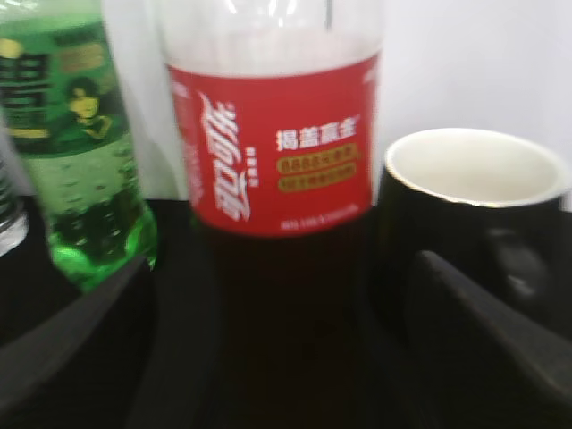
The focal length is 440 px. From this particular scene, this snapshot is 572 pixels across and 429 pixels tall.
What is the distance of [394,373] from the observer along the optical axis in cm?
25.4

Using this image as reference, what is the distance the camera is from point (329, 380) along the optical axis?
0.25m

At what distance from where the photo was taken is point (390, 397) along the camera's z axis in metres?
0.24

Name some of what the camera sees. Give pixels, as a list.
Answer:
- cola (273, 151)

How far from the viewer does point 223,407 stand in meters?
0.24

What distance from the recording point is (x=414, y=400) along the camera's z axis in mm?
237

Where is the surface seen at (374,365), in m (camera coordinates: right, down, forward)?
(0.051, 0.098, 0.259)

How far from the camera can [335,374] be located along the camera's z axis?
0.26 m

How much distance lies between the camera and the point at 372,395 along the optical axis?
0.797 ft

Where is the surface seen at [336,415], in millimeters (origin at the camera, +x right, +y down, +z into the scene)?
(26, 116, 236)

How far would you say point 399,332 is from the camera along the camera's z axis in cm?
27.8
